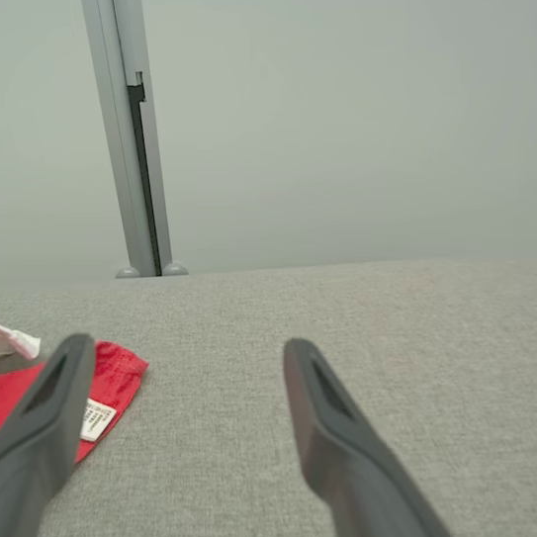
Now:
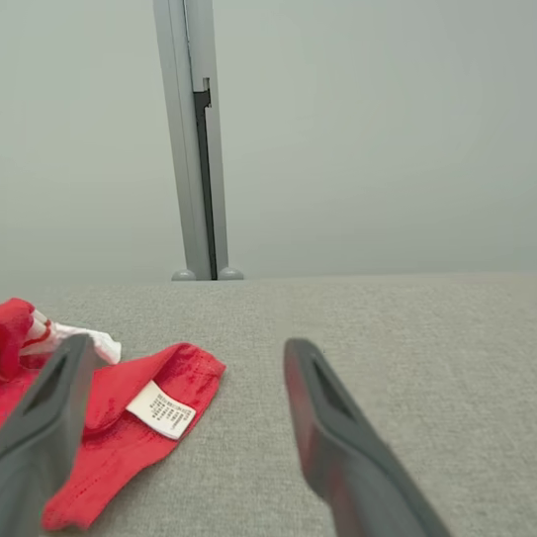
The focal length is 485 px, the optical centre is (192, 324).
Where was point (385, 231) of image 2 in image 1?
[323, 223]
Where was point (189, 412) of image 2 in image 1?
[109, 413]
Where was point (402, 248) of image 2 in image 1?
[340, 239]
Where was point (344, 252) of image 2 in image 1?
[285, 245]
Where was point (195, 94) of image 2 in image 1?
[129, 88]
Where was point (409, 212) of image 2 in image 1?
[346, 203]
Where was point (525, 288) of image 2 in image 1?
[447, 274]
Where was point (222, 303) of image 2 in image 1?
[152, 299]
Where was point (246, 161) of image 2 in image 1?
[184, 156]
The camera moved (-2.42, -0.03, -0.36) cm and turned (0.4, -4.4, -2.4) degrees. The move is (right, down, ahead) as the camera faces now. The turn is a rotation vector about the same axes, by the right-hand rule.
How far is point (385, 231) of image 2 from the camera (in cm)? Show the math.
In image 1: (323, 223)
Lens distortion: small
Without the rotation = (323, 223) rotated by (-0.4, 4.4, 2.4) degrees = (368, 231)
Parallax in x = 368 - 385 = -17 px
Pixels from centre = 368 - 192 = 176 px
Depth = (focal length × move right - pixels from centre × move ahead) / parallax = (485 × (-2.42) - 176 × (-0.36)) / (-17) = (-1173.7 - (-63.36)) / (-17) = -1110.34 / (-17) = 65.3 cm
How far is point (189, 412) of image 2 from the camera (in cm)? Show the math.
In image 1: (109, 413)
Lens distortion: small
Without the rotation = (109, 413) rotated by (-0.4, 4.4, 2.4) degrees = (143, 413)
Parallax in x = 143 - 189 = -46 px
Pixels from centre = 143 - 192 = -49 px
Depth = (focal length × move right - pixels from centre × move ahead) / parallax = (485 × (-2.42) - (-49) × (-0.36)) / (-46) = (-1173.7 - 17.64) / (-46) = -1191.34 / (-46) = 25.9 cm
